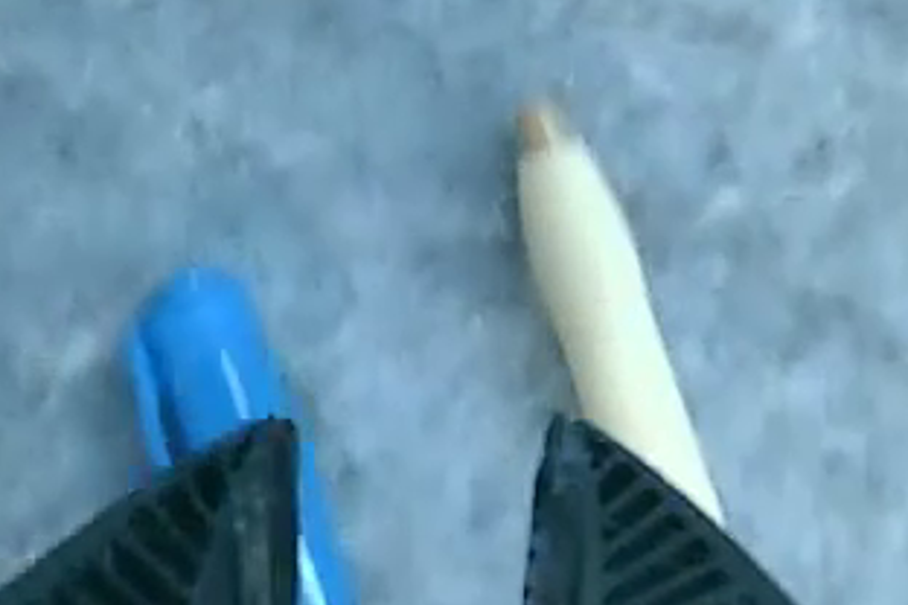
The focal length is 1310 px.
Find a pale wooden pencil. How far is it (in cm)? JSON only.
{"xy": [600, 292], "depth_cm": 14.1}
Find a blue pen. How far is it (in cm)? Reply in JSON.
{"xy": [222, 399], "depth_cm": 13.9}
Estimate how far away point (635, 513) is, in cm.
11.2
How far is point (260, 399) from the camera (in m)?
0.140
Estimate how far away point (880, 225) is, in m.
0.146
